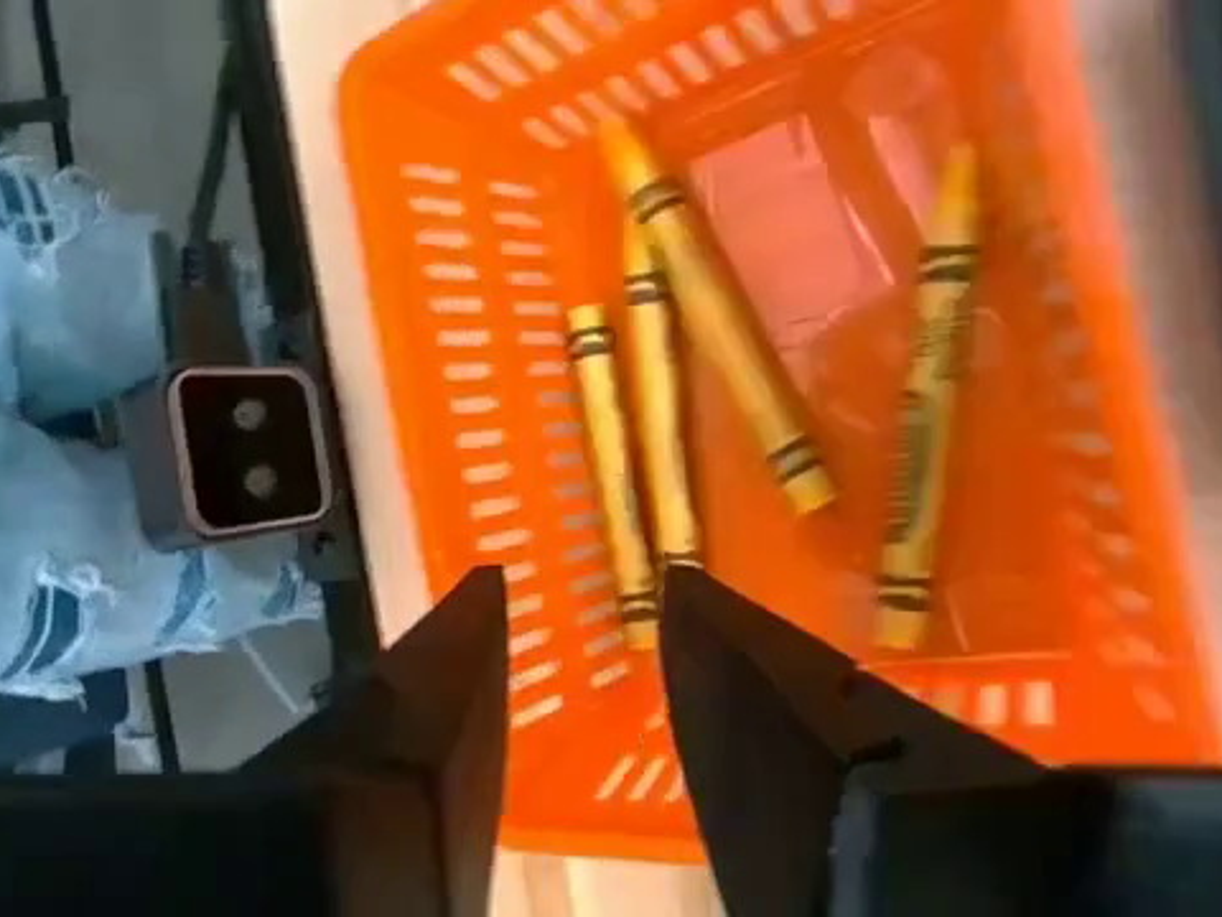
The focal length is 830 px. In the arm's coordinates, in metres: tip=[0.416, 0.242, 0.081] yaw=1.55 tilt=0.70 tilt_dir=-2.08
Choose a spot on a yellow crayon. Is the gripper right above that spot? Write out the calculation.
Yellow crayon: at (950, 240)
Spot straight below the gripper: (792, 530)
Offset right in the picture ≈ 0.029 m
Offset up in the picture ≈ 0.057 m
Picture right, in the arm's axes = (cos(yaw), sin(yaw)) = (cos(1.55), sin(1.55)) = (0.021, 1.000)
Picture up, in the arm's axes = (-sin(yaw), cos(yaw)) = (-1.000, 0.021)
Move = offset right × picture right + offset up × picture up = 0.029 × (0.021, 1.000) + 0.057 × (-1.000, 0.021) = (-0.056, 0.030) m
New position = tip + move = (0.416, 0.242) + (-0.056, 0.030) = (0.360, 0.272) m
Distance to move = √((-0.056)² + 0.030²) = 0.064 m
Lined up (within 0.02 m)? 0.064 ≥ 0.02, so no
